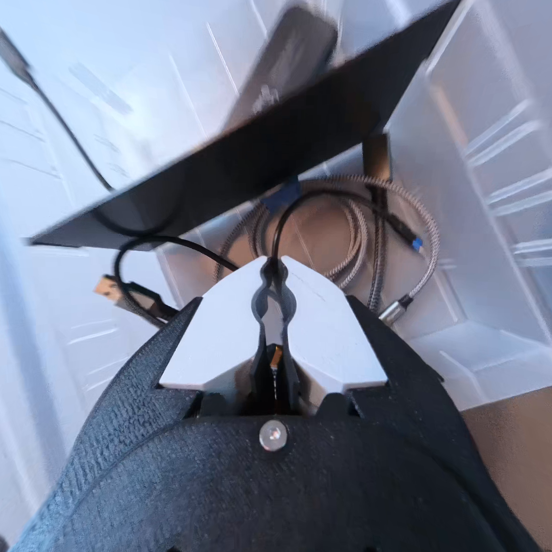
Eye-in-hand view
The long black hub at column 239, row 167 appears at a camera distance of 4.5 in.
The surface at column 542, row 377 has a depth from the camera of 3.9 in.
The camera is separated from the surface at column 233, row 8 by 6.5 in.
